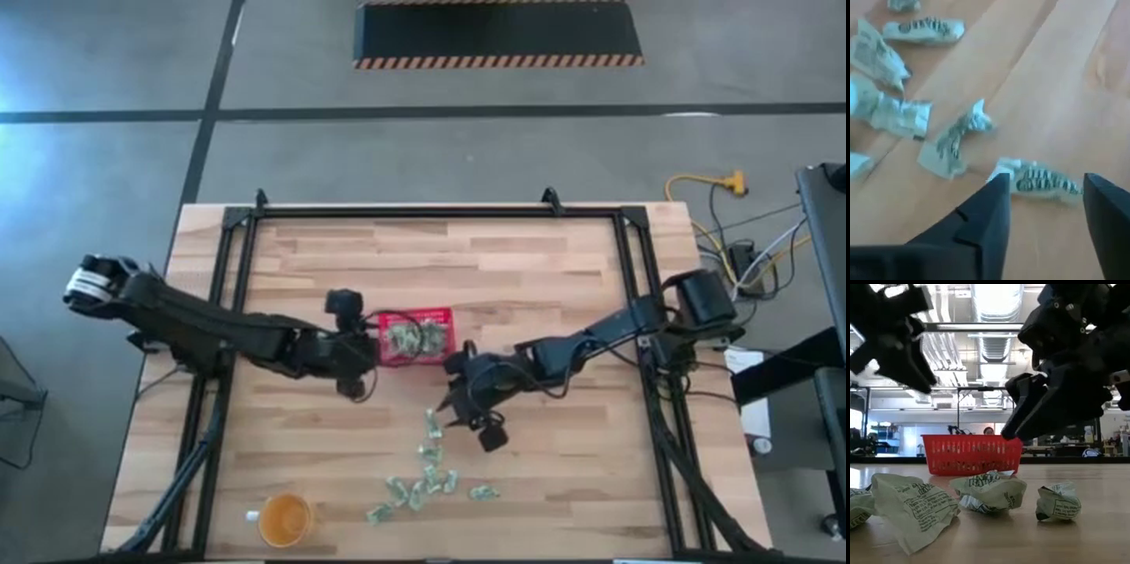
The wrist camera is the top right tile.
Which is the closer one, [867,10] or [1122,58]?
[1122,58]

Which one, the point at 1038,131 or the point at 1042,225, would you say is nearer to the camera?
the point at 1042,225

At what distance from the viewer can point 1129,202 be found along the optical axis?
0.254 feet

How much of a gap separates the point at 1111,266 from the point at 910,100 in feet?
0.488

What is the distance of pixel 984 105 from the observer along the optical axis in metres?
0.182

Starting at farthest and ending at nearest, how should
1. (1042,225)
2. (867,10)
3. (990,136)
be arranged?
1. (867,10)
2. (990,136)
3. (1042,225)

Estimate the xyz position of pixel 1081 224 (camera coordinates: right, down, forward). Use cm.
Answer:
(4.7, 4.3, 14.3)

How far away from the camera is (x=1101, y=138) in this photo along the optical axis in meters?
0.168

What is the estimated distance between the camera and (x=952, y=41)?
8.21 inches

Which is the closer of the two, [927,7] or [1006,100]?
[1006,100]

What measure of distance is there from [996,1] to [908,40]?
82 millimetres

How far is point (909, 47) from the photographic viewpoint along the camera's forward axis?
209 mm

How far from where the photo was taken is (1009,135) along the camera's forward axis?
6.72 inches

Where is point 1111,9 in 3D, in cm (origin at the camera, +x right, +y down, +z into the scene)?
(10.1, -10.9, 22.8)

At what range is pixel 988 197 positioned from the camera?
8.3 centimetres

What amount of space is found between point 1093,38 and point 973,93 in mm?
103

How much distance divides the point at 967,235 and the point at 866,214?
10.6 cm

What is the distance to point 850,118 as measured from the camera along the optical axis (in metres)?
0.180

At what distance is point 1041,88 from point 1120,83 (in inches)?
2.20

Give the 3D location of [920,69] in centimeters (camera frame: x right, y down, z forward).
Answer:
(-4.5, -4.7, 19.8)

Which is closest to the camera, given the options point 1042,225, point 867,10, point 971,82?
point 1042,225

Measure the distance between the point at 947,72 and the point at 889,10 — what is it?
0.258ft

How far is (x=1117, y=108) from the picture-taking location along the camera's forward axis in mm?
178
